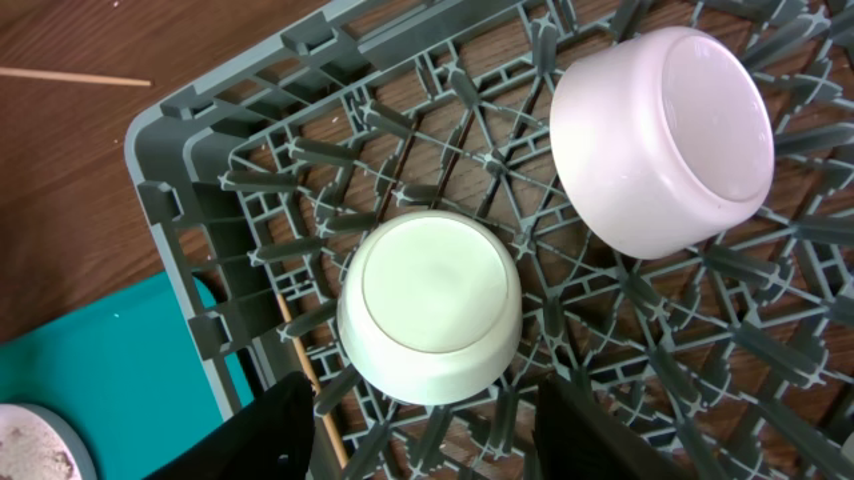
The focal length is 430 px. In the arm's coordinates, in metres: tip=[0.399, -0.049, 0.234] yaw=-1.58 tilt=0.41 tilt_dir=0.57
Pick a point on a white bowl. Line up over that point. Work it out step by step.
White bowl: at (431, 292)
Spot straight below the gripper: (487, 278)
Error right in the picture ≈ -0.029 m
Error up in the picture ≈ -0.006 m
Picture right, in the arm's axes = (cos(yaw), sin(yaw)) = (cos(-1.58), sin(-1.58)) = (-0.009, -1.000)
Picture up, in the arm's axes = (-sin(yaw), cos(yaw)) = (1.000, -0.009)
Move = error right × picture right + error up × picture up = -0.029 × (-0.009, -1.000) + (-0.006) × (1.000, -0.009) = (-0.006, 0.029) m
New position = tip + move = (0.399, -0.049) + (-0.006, 0.029) = (0.393, -0.020) m
Length of the move = √((-0.006)² + 0.029²) = 0.030 m
Lined up before moving (within 0.02 m)? 0.030 ≥ 0.02, so no
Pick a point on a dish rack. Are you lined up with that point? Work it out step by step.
Dish rack: at (368, 120)
Spot straight below the gripper: (487, 278)
Error right in the picture ≈ -0.070 m
Error up in the picture ≈ 0.089 m
Picture right, in the arm's axes = (cos(yaw), sin(yaw)) = (cos(-1.58), sin(-1.58)) = (-0.009, -1.000)
Picture up, in the arm's axes = (-sin(yaw), cos(yaw)) = (1.000, -0.009)
Move = error right × picture right + error up × picture up = -0.070 × (-0.009, -1.000) + 0.089 × (1.000, -0.009) = (0.090, 0.069) m
New position = tip + move = (0.399, -0.049) + (0.090, 0.069) = (0.489, 0.020) m
Length of the move = √(0.090² + 0.069²) = 0.113 m
Lined up (within 0.02 m)? 0.113 ≥ 0.02, so no
